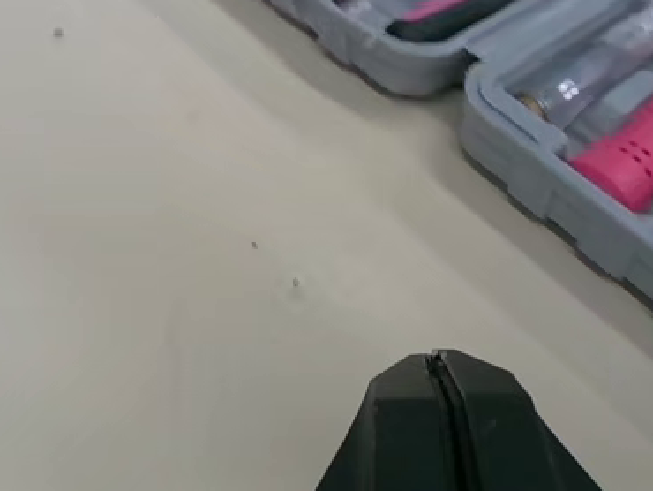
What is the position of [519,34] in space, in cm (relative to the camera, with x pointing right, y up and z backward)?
(5.6, 6.1, -20.3)

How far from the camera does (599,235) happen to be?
0.166m

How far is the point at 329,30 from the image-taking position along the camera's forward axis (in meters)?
0.207

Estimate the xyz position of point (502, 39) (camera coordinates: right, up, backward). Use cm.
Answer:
(5.0, 5.8, -20.1)

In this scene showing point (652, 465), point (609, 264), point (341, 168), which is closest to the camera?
point (652, 465)

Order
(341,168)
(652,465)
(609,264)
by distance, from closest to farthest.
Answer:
(652,465) → (609,264) → (341,168)

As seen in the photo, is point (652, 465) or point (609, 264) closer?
point (652, 465)

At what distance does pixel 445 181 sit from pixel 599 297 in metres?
0.052

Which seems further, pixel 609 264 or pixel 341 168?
pixel 341 168

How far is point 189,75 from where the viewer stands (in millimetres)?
215

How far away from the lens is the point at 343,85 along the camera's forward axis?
213 mm

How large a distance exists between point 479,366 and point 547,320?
0.284ft

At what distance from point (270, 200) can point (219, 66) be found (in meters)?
0.056

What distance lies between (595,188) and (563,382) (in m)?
0.048

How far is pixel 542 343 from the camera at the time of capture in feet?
0.527

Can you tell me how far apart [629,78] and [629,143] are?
3.9cm

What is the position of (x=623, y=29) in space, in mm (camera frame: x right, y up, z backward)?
(91, 66, -213)

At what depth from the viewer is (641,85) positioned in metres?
0.202

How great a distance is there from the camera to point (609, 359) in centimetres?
15.9

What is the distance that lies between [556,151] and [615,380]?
2.32 inches

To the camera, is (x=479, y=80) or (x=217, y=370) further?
(x=479, y=80)

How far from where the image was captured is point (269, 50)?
0.729 feet

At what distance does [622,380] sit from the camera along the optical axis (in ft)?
0.509
